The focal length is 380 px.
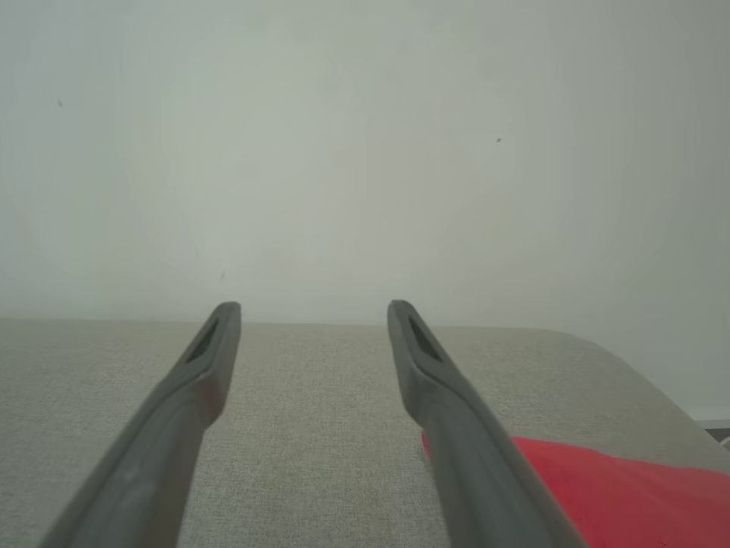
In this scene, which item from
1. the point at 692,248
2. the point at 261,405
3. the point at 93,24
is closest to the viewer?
the point at 261,405

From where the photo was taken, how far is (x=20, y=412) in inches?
9.40

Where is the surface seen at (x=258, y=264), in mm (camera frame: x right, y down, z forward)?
(-148, -14, 512)

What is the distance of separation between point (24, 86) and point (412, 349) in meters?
0.598

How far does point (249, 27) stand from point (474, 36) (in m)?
0.255

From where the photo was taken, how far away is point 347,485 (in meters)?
0.215

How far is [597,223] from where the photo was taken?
52.1 centimetres

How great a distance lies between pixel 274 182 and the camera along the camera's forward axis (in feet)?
1.573

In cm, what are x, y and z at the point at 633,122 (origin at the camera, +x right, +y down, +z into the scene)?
(32.2, -18.2, 48.3)

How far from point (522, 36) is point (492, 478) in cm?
51.4

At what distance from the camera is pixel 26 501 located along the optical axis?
0.586 ft

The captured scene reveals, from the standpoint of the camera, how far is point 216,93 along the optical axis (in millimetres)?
444

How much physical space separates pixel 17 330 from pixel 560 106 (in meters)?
0.661

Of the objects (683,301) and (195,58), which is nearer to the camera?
(195,58)

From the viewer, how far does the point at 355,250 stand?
513 millimetres

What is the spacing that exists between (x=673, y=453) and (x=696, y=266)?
38.8 cm

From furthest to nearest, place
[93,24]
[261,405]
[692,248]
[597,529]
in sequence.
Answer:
1. [692,248]
2. [93,24]
3. [261,405]
4. [597,529]

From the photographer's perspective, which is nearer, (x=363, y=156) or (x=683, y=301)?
(x=363, y=156)

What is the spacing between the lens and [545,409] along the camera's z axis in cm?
30.1

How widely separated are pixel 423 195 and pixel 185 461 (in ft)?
1.525

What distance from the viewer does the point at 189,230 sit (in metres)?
0.491

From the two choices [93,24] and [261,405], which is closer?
[261,405]

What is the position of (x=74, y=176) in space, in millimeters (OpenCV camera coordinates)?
(-379, -129, 459)
